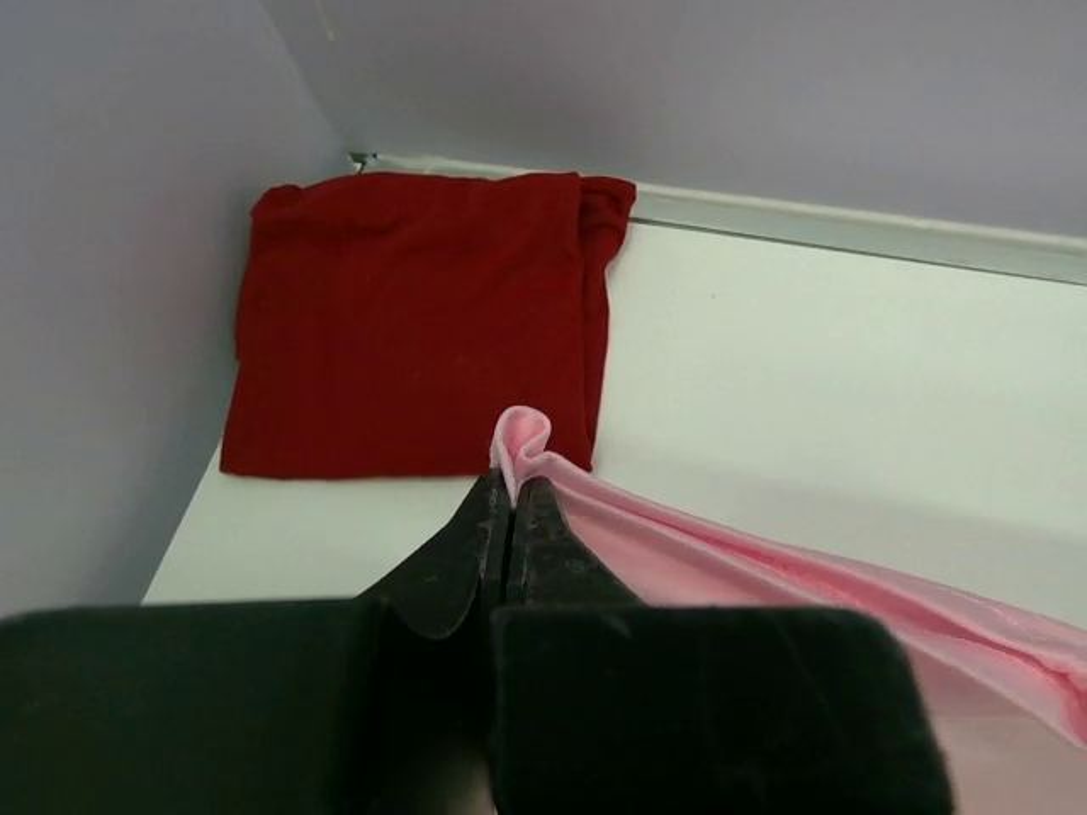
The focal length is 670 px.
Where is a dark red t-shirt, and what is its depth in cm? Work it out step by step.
Pixel: (410, 325)
Opposite edges: (234, 325), (606, 328)
Span in pixels = sqrt((606 - 234)^2 + (328 - 325)^2) = 372 px
True span: about 25.1 cm
Distance = focal length * true span / span in pixels = 670 * 25.1 / 372 = 45.2 cm
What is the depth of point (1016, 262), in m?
0.41
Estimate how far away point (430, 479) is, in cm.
41.1
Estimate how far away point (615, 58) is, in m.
0.40
